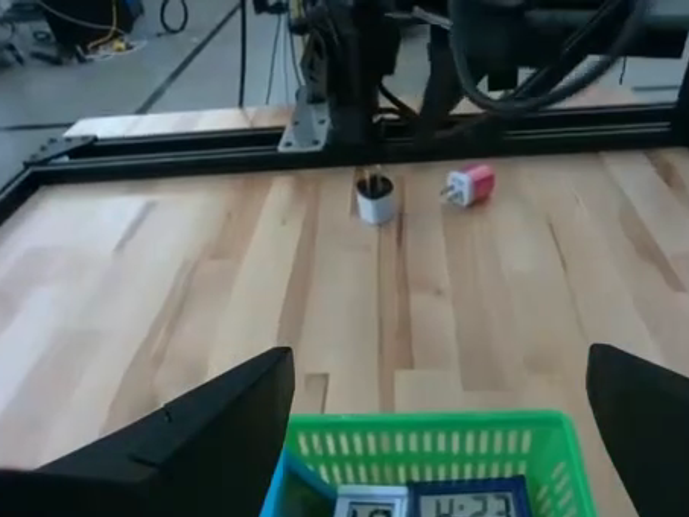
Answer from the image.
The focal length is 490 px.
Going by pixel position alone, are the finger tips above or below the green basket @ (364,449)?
above
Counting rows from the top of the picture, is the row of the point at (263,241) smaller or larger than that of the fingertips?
smaller
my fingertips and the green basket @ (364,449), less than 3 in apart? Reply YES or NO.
NO
